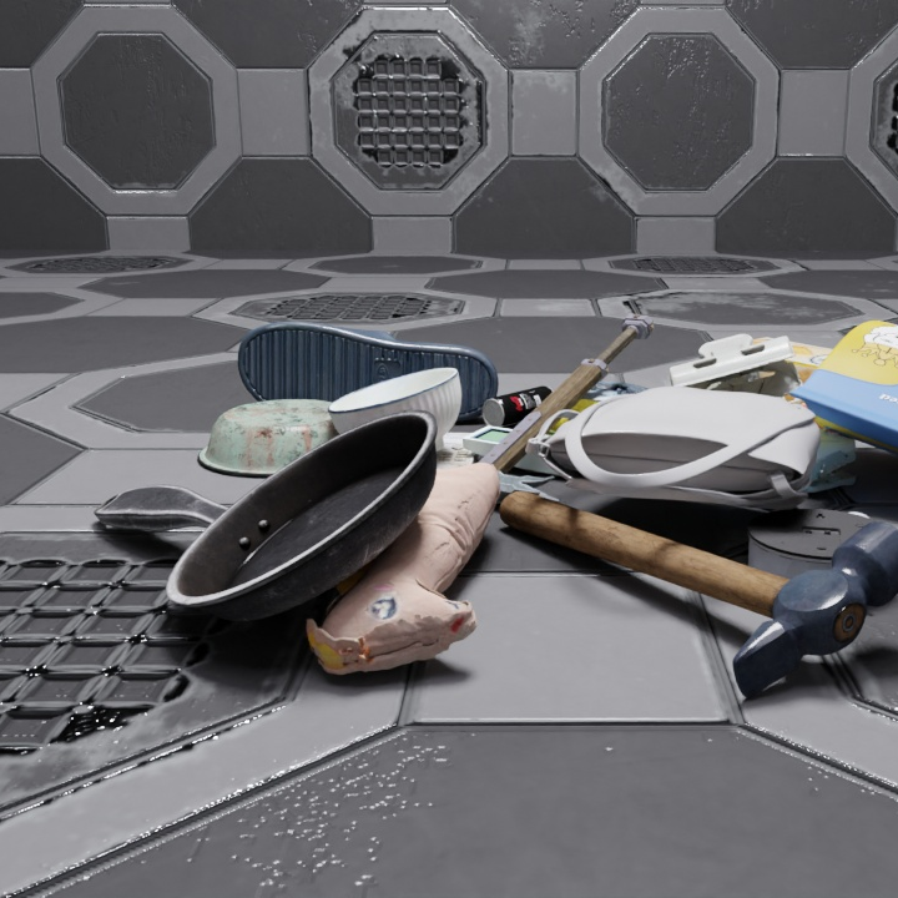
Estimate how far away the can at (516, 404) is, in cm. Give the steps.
Edge pixels: (481, 408), (551, 391)
Physical span ≈ 7.3 cm
Apparent span = √((551 − 481)² + (408 − 391)²) = 72 px
Focal length ≈ 1140 px
Depth = focal length × physical span ÷ apparent span = 1140 × 7.3 ÷ 72 = 115.6 cm
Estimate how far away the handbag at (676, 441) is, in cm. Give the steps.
Edge pixels: (533, 439), (815, 465)
Physical span ≈ 20.0 cm
Apparent span = √((815 − 533)² + (465 − 439)²) = 283 px
Depth = focal length × physical span ÷ apparent span = 1140 × 20.0 ÷ 283 = 80.6 cm
